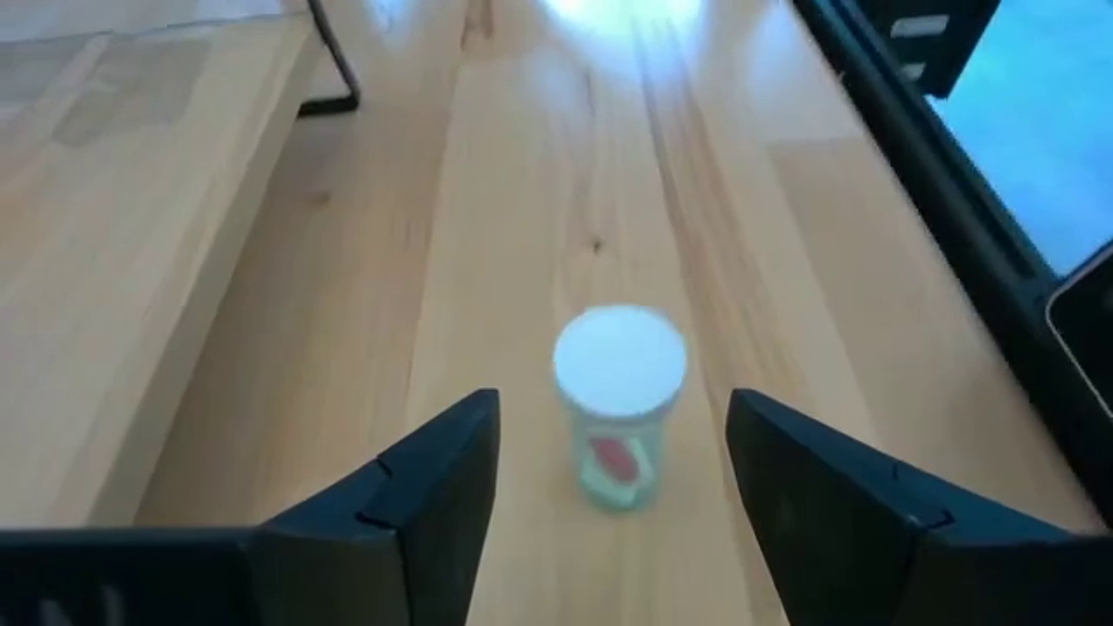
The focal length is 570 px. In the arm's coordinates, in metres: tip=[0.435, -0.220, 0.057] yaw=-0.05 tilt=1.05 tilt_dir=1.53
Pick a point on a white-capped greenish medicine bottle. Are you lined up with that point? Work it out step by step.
White-capped greenish medicine bottle: pixel (619, 355)
Where the gripper would land, going straight down: (613, 416)
Offset right in the image ≈ 0.002 m
Offset up in the image ≈ 0.012 m
Image right, in the arm's axes = (cos(yaw), sin(yaw)) = (cos(-0.05), sin(-0.05)) = (0.999, -0.050)
Image up, in the arm's axes = (-sin(yaw), cos(yaw)) = (0.050, 0.999)
Move = offset right * image right + offset up * image up = 0.002 * (0.999, -0.050) + 0.012 * (0.050, 0.999) = (0.003, 0.012) m
Target = tip + move = (0.435, -0.220) + (0.003, 0.012) = (0.438, -0.208) m
Distance to move = sqrt(0.003^2 + 0.012^2) = 0.012 m
Lined up (within 0.02 m)? 0.012 < 0.02, so yes
